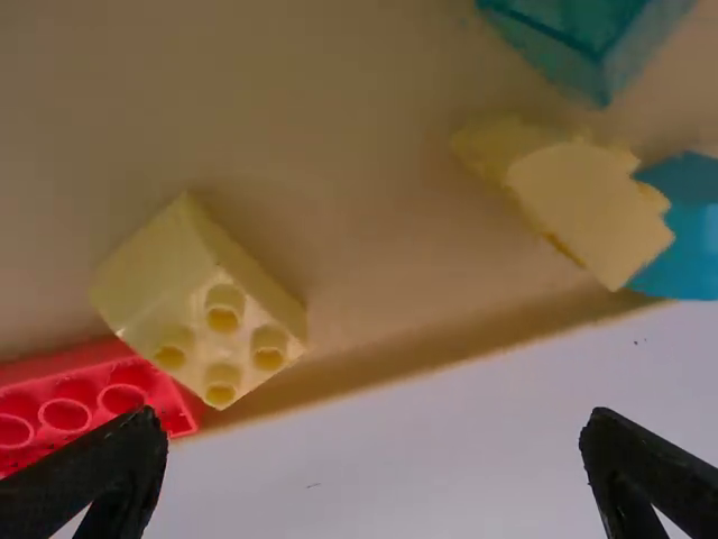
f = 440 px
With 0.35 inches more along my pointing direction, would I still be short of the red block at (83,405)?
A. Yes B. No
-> A
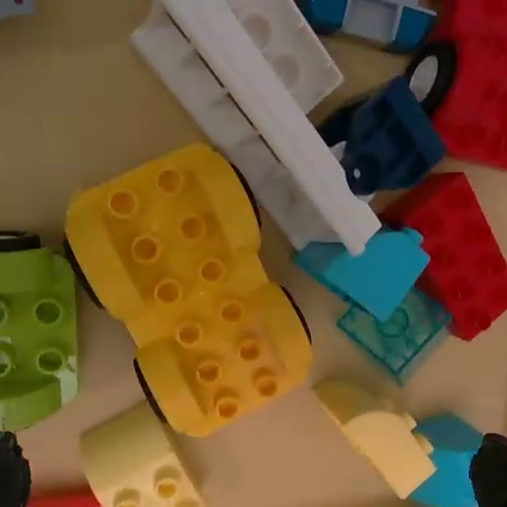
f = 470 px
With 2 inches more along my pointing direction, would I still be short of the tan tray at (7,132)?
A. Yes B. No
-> A
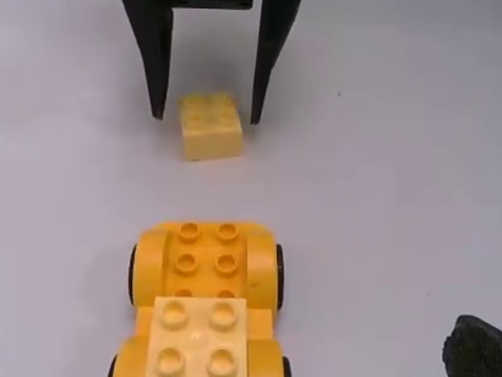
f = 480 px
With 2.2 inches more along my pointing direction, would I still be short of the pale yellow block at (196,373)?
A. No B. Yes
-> A
